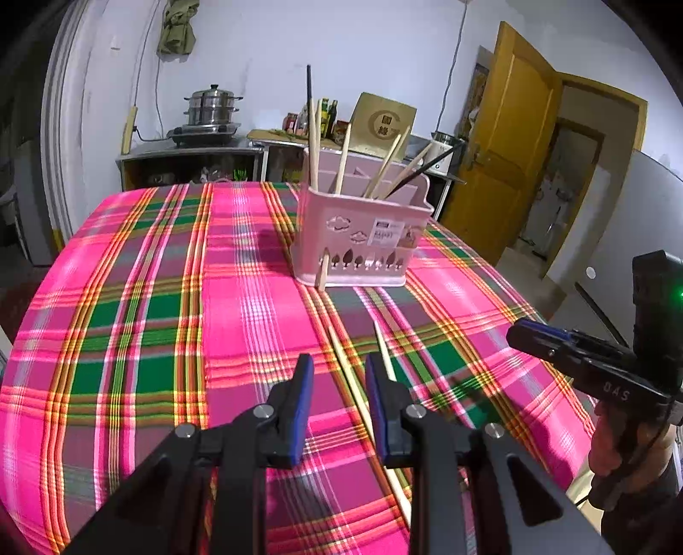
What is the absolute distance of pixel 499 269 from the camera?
2239 mm

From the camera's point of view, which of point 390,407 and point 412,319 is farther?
point 412,319

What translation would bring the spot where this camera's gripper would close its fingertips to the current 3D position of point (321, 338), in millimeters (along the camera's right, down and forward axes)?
(-15, 8, 111)

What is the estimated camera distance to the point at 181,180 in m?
1.070

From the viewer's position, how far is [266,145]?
99.9 centimetres

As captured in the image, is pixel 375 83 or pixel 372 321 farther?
pixel 375 83

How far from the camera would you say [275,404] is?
0.084 m

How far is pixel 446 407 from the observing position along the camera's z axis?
20.6 cm

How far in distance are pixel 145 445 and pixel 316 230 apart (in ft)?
0.813

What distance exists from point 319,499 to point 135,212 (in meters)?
0.503

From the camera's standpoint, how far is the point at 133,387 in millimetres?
153

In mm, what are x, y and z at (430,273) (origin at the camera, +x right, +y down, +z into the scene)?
(141, -30, 382)

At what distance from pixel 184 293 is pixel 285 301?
0.363 feet

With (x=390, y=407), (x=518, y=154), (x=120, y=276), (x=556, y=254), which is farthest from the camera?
(x=556, y=254)

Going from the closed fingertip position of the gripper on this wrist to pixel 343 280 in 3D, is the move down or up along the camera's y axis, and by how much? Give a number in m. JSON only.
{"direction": "up", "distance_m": 0.050}

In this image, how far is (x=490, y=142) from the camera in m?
1.231

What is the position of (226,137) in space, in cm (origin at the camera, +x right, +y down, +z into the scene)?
(-49.4, -69.1, 93.9)

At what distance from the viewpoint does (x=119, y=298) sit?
0.212 metres

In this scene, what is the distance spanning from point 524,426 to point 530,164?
2.060 metres

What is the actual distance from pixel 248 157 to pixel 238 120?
17.98 inches

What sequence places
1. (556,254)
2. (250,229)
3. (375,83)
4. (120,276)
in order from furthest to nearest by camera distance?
1. (556,254)
2. (375,83)
3. (250,229)
4. (120,276)

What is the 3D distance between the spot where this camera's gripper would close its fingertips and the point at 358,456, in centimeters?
8.9

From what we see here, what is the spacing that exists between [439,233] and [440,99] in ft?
4.998

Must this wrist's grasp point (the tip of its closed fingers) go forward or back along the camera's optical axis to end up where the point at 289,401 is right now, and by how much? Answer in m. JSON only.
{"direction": "back", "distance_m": 0.044}

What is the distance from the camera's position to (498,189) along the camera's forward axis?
1491mm

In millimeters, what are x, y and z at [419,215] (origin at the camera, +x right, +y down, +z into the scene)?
(92, -88, 277)

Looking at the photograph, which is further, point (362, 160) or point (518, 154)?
point (518, 154)
